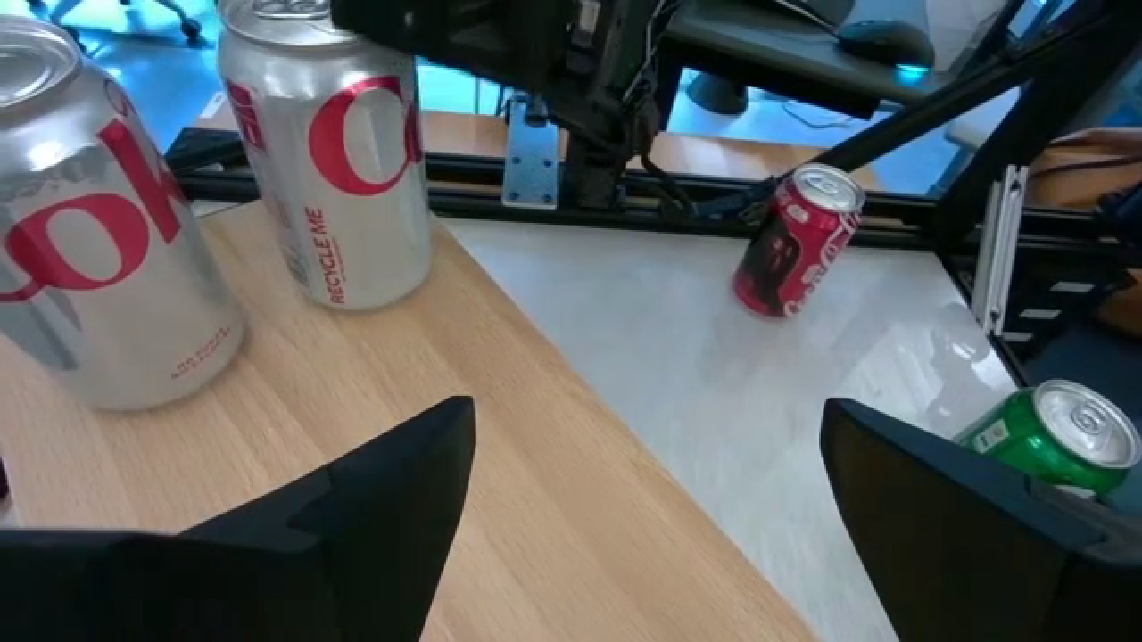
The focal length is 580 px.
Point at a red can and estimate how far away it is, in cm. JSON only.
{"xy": [810, 223], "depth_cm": 41.7}
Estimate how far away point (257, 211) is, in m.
0.296
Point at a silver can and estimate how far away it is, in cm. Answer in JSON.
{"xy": [318, 86], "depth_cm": 17.9}
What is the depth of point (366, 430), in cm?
22.8
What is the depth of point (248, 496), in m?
0.206
